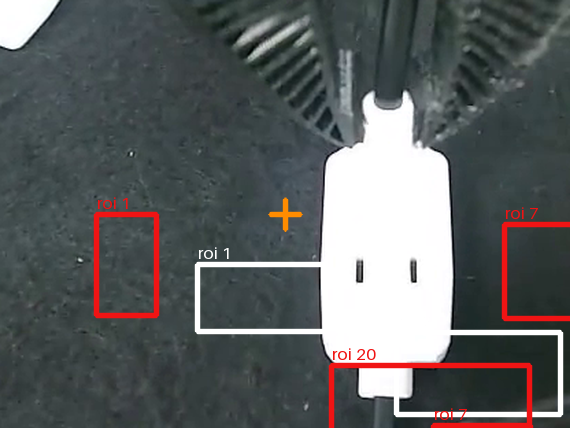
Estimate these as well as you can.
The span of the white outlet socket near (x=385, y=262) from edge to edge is 2.9 cm.
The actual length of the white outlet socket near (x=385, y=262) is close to 6.2 cm.
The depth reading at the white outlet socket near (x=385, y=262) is 13.4 cm.
